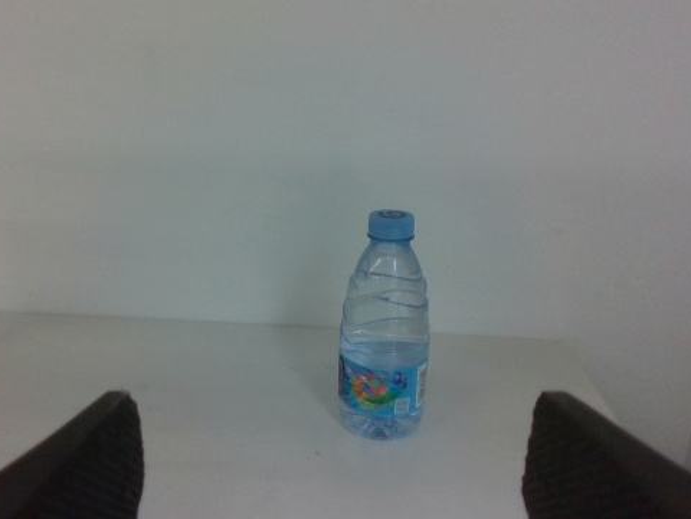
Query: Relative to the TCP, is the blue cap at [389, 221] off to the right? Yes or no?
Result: Yes
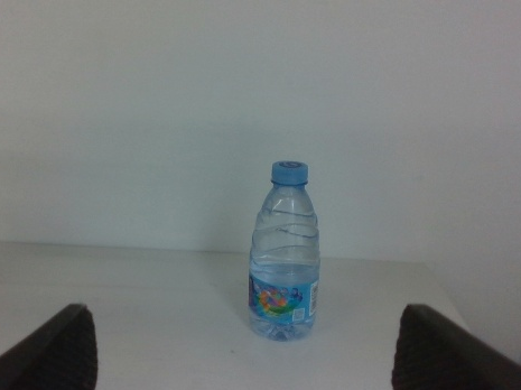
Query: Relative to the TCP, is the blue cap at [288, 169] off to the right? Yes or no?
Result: Yes
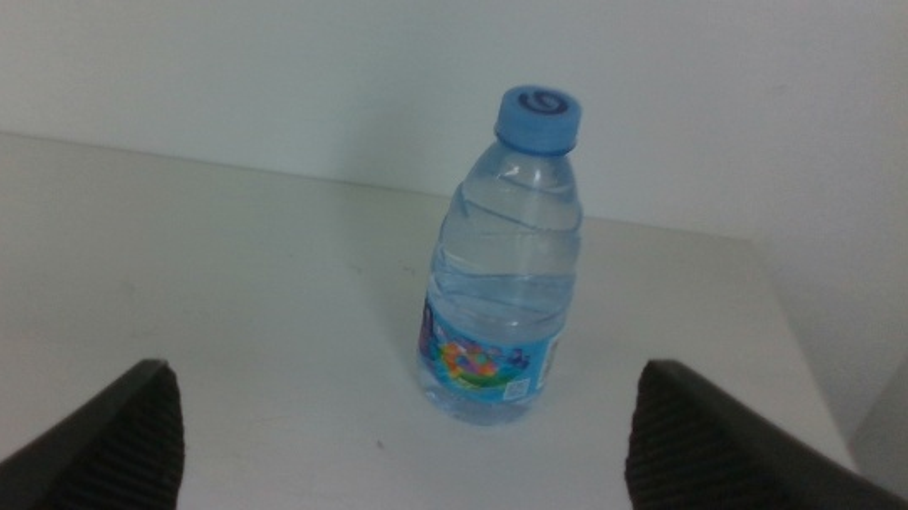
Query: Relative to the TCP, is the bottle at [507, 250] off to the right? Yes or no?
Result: Yes
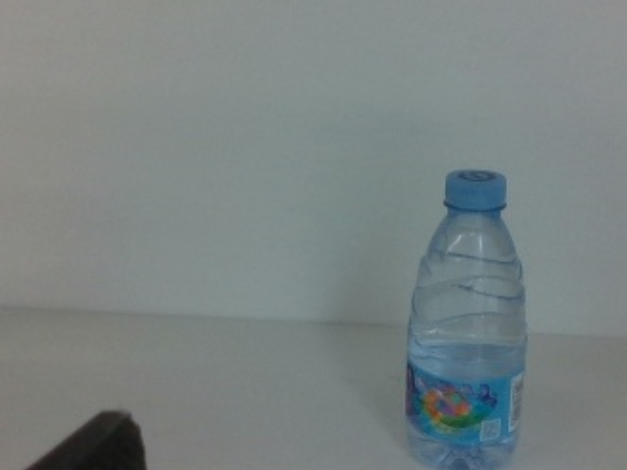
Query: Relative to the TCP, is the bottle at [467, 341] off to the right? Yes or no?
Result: Yes
